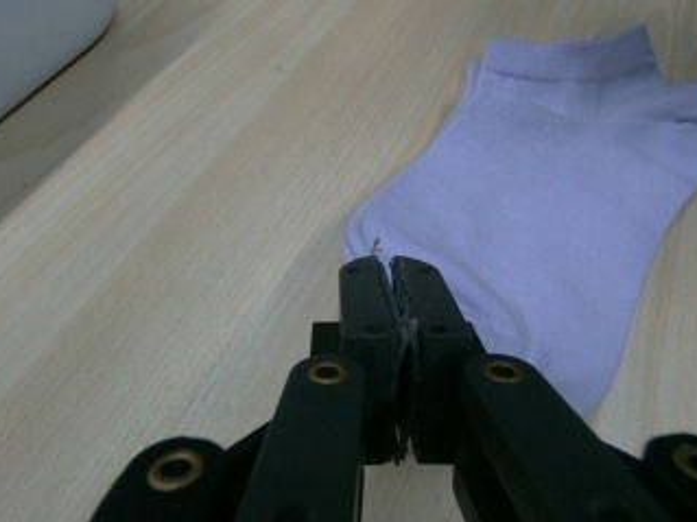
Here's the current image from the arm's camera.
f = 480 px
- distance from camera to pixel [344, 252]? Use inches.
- 5.9 in
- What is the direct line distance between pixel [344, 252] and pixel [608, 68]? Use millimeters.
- 139 mm
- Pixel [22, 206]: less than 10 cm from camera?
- nope
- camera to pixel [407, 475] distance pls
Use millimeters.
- 119 mm
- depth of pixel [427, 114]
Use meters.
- 0.187 m
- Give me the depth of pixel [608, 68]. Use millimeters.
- 194 mm
